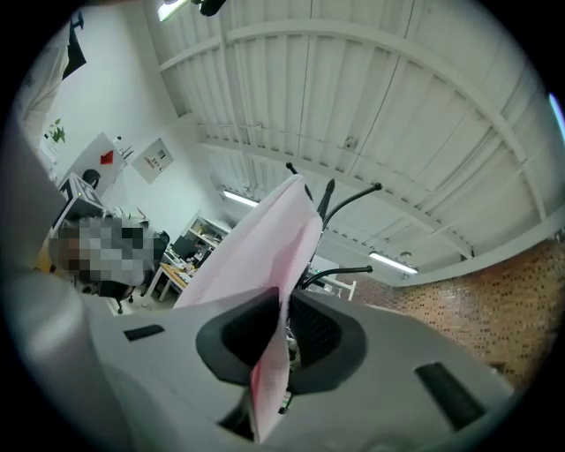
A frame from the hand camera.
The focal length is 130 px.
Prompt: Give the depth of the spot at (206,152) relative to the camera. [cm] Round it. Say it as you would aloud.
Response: Two hundred thirty-seven centimetres.

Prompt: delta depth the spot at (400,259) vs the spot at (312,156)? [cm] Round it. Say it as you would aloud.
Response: Eighty-seven centimetres.

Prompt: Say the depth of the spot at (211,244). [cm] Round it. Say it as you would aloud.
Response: Two hundred sixty-eight centimetres.

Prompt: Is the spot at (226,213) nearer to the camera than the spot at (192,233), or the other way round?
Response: The spot at (192,233).

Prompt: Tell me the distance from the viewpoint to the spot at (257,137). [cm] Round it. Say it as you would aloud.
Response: One hundred seventy-one centimetres.

